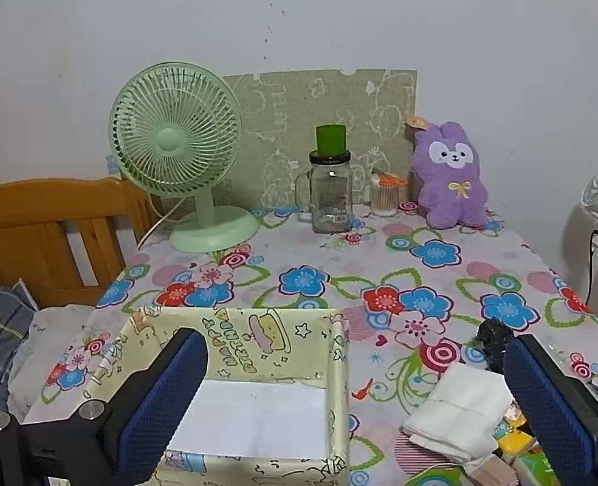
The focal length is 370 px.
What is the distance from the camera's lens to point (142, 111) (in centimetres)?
49.2

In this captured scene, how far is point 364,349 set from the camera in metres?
0.399

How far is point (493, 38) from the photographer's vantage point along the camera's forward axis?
0.613m

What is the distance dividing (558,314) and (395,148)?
18.62 inches

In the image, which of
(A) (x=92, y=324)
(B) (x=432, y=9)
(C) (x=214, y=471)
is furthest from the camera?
(B) (x=432, y=9)

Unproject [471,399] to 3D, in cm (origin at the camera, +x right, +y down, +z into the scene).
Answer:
(13.7, 13.1, 26.4)

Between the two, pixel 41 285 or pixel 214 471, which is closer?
pixel 214 471

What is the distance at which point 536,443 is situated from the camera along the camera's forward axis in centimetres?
22.9

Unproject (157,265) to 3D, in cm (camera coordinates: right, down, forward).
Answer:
(-24.5, 3.9, 61.4)

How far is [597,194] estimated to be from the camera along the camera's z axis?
610 mm

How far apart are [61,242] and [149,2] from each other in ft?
1.984

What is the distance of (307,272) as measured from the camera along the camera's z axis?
0.555 m

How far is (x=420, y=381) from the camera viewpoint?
13.63 inches

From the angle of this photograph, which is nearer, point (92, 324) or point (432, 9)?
point (92, 324)

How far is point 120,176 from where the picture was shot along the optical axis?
76.1cm

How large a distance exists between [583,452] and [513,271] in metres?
0.517

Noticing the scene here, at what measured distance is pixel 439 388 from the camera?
29.5 cm

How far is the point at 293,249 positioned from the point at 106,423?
21.87 inches

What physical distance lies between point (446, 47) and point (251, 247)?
54.6cm

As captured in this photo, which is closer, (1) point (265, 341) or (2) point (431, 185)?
(1) point (265, 341)

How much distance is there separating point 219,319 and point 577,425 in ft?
0.979

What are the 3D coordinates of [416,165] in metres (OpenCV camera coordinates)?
(0.223, -0.148, 0.679)

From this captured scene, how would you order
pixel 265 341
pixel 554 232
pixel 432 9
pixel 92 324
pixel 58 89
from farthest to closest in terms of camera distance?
pixel 554 232 > pixel 58 89 > pixel 432 9 > pixel 92 324 > pixel 265 341
